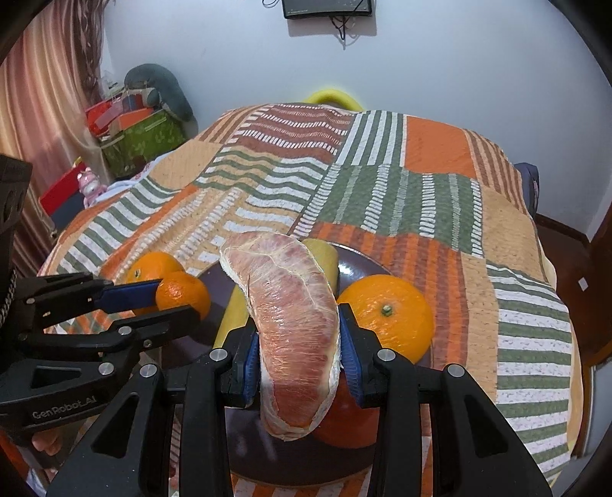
how far away is the pomelo segment at column 294, row 325 from point column 500, row 218
Roughly is fine. They're about 30 cm apart.
Which is closer: the pomelo segment at column 294, row 325, point column 250, row 395? Point column 250, row 395, by the look of it.
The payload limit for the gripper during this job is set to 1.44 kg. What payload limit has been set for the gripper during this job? The payload limit for the gripper is set to 1.44 kg.
Based on this photo, what's the distance between point column 410, row 124 and point column 250, row 395? Roughly is fine. approx 45 cm
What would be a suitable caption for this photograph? Robotic gripper handling fruit at a table
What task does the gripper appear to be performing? The gripper appears to be picking up or placing a peeled citrus segment over a dark plate.
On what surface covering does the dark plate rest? On a striped patchwork cloth
